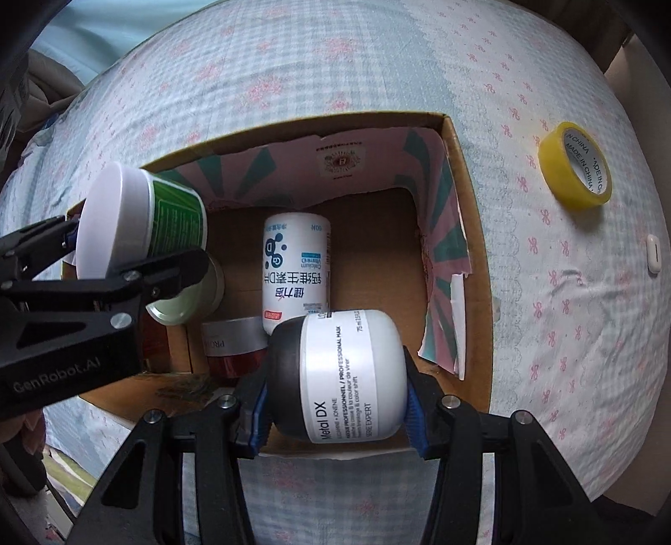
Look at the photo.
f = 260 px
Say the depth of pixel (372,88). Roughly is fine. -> 21cm or so.
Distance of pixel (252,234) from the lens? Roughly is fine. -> I'd say 21cm.
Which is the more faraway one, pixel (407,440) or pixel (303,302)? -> That would be pixel (303,302).
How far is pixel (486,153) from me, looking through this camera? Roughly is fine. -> 20cm from the camera.
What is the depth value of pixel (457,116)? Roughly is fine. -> The camera is 20cm from pixel (457,116).
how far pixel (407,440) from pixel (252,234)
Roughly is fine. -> They're about 19cm apart.
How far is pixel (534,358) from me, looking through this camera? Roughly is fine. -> Looks like 18cm.
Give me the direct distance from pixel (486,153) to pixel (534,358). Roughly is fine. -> roughly 20cm
